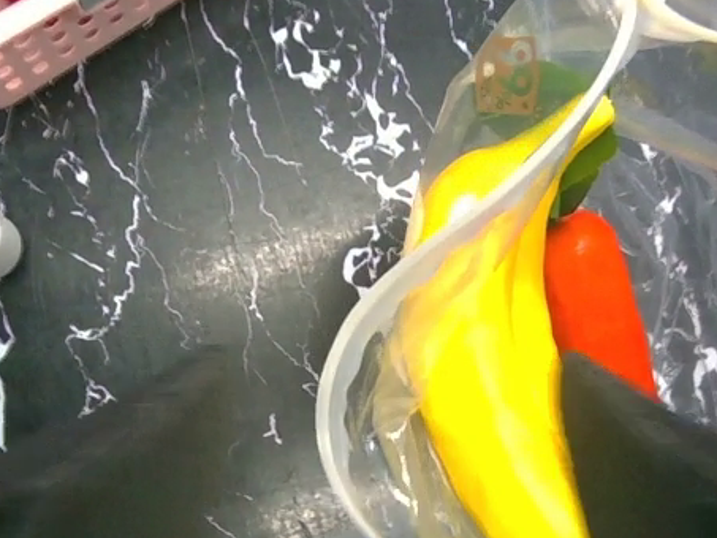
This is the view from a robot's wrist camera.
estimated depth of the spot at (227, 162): 37.4 centimeters
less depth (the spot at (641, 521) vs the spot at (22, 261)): the spot at (641, 521)
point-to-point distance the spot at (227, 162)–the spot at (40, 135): 9.4 centimeters
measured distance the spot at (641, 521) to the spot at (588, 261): 18.9 centimeters
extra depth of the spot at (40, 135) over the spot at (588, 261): 10.2 centimeters
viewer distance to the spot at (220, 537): 34.8 centimeters
